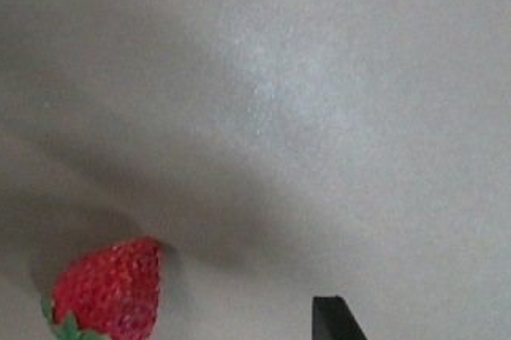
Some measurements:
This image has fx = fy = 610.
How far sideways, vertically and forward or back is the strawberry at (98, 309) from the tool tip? left 9 mm; up 5 mm; back 5 mm
